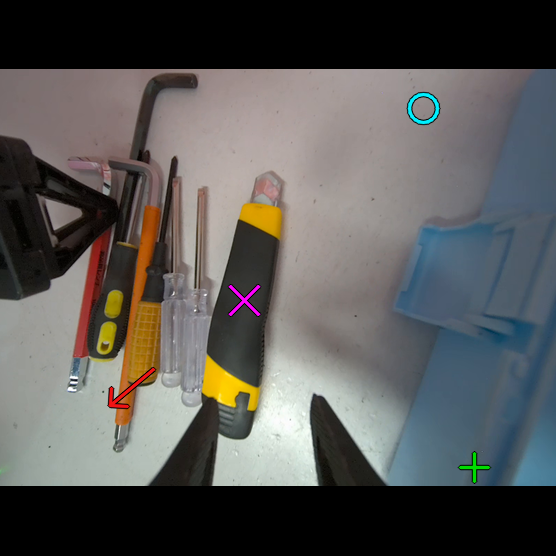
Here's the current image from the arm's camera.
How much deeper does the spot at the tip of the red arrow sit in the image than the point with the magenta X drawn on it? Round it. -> 0.03 meters.
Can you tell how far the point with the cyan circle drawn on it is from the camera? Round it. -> 0.15 meters.
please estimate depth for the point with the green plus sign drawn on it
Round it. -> 0.08 meters.
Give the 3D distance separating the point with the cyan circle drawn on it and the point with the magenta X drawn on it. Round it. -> 0.16 meters.
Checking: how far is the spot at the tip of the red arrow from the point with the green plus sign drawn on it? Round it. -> 0.23 meters.
